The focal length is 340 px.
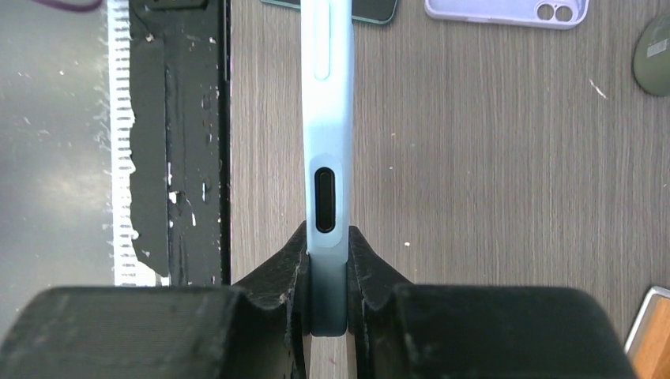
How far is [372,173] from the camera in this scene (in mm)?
357

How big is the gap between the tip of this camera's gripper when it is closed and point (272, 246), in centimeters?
23.5

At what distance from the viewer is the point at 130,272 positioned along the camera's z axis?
38.4 centimetres

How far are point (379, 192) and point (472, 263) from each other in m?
0.120

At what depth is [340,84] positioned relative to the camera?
3.30 inches

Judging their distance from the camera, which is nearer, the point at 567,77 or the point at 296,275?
the point at 296,275

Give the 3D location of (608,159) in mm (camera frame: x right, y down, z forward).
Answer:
(268, -31, 333)

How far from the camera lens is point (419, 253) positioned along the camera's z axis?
13.98 inches

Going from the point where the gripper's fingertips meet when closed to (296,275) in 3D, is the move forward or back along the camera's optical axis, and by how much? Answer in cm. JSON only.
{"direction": "back", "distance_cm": 6.3}

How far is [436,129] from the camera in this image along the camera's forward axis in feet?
1.144

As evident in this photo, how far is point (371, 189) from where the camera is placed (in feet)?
1.172

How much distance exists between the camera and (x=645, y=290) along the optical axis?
1.097 ft

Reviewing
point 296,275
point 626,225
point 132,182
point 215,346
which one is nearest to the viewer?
point 215,346

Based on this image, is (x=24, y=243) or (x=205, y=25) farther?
(x=24, y=243)

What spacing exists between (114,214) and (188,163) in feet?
0.345

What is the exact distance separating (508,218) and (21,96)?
555mm

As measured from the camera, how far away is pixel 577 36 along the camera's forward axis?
0.332 metres

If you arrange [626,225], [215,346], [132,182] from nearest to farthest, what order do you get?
[215,346], [626,225], [132,182]

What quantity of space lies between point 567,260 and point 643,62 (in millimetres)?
196

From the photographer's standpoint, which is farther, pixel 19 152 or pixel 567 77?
pixel 19 152

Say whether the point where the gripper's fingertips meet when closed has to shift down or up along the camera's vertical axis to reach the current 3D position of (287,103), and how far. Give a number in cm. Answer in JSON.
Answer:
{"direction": "up", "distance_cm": 11.0}

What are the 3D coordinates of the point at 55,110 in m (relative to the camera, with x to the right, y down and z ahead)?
(-0.321, -0.092, 0.385)

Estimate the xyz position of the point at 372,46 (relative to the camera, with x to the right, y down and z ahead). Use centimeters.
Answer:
(3.7, -14.9, 35.1)

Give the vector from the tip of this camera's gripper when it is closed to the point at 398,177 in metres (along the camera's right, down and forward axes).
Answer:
(0.067, -0.031, 0.205)

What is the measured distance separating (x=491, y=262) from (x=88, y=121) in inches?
18.37

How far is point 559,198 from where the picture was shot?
339 millimetres

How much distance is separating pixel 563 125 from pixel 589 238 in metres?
0.115
